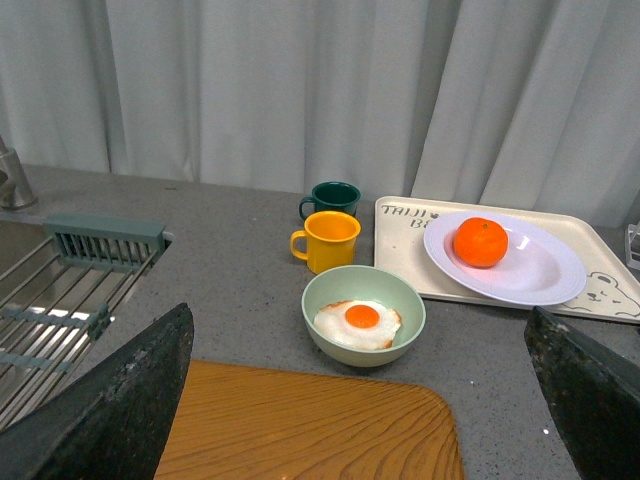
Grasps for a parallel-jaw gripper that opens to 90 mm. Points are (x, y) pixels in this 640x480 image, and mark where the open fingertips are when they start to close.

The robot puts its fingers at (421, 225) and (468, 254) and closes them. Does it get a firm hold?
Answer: No

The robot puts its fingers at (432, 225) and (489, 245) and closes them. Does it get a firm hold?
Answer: No

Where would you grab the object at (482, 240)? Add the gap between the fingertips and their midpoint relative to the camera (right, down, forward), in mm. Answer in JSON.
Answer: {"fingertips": [[451, 233], [510, 255]], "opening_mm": 87, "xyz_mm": [233, -2, 577]}

